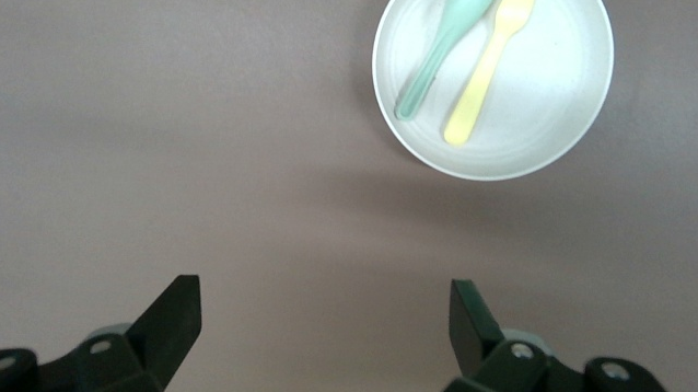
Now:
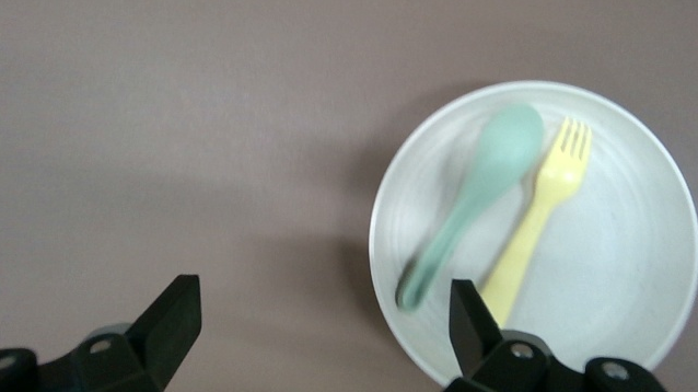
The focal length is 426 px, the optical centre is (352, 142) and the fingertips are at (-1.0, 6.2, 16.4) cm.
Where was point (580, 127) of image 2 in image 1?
out of view
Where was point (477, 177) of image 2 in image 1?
[451, 18]
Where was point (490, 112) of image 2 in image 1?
out of view
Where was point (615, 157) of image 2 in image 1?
out of view
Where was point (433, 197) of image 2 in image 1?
[419, 35]
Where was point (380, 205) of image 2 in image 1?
[378, 42]
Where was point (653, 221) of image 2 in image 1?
[584, 44]
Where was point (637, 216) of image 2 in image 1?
[572, 40]
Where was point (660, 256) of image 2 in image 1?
[588, 69]
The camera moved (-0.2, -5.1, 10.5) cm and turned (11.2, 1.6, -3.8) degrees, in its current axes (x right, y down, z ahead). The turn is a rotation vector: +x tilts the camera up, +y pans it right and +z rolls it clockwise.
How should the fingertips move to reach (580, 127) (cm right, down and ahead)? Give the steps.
Match in image 1: out of view, so can't triangulate
Depth ≈ 27.2 cm
Right of the camera = (x − centre x) × depth ÷ focal length = (580 − 352) × 27.2 ÷ 426 = 14.6 cm
Down from the camera = (y − centre y) × depth ÷ focal length = (127 − 142) × 27.2 ÷ 426 = -1.0 cm
From the fingertips = (right, down, depth) − fingertips = (14.6, -1.0, 27.2) − (-1.0, 6.2, 16.4) = (15.6, -7.2, 10.8) cm
Would the fingertips close on that exact spot? no
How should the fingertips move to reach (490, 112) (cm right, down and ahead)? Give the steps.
Match in image 1: out of view, so can't triangulate
Depth ≈ 27.5 cm
Right of the camera = (x − centre x) × depth ÷ focal length = (490 − 352) × 27.5 ÷ 426 = 8.9 cm
Down from the camera = (y − centre y) × depth ÷ focal length = (112 − 142) × 27.5 ÷ 426 = -1.9 cm
From the fingertips = (right, down, depth) − fingertips = (8.9, -1.9, 27.5) − (-1.0, 6.2, 16.4) = (9.9, -8.1, 11.1) cm
Would the fingertips close on that exact spot? no
